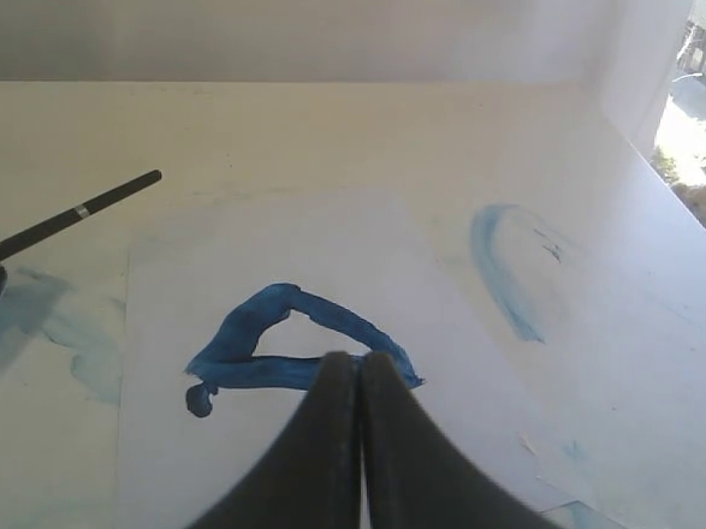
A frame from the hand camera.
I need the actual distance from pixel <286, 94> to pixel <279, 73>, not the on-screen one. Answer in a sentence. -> Pixel <286, 94> and pixel <279, 73> sit about 11.9 centimeters from each other.
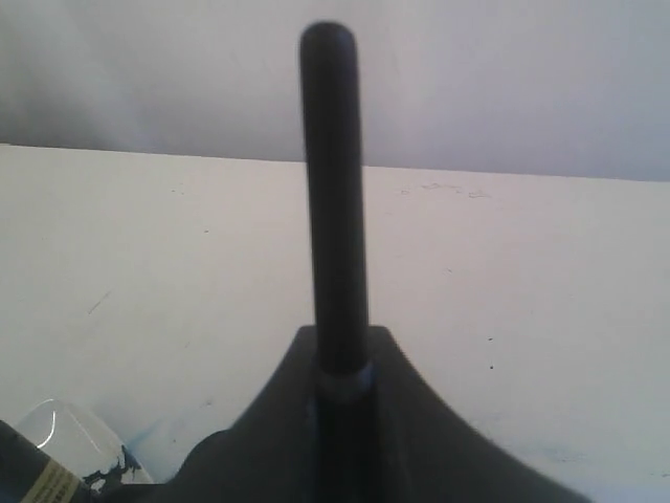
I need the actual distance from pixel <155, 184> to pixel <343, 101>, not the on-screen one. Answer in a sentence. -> Pixel <155, 184> and pixel <343, 101> sit about 69.8 centimeters from each other.
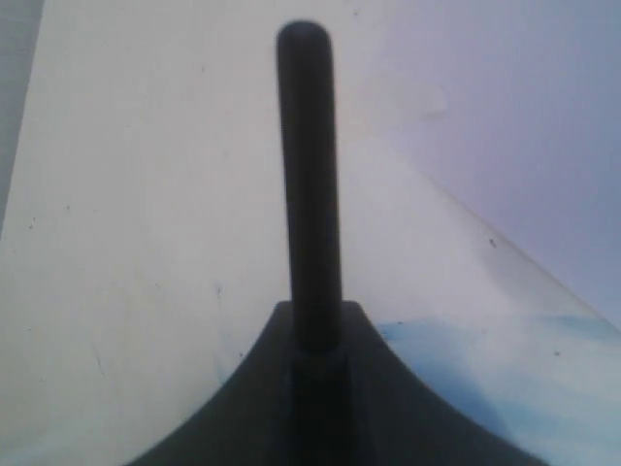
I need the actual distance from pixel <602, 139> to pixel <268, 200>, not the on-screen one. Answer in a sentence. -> Pixel <602, 139> and pixel <268, 200> sit about 13.3 centimeters from each other.
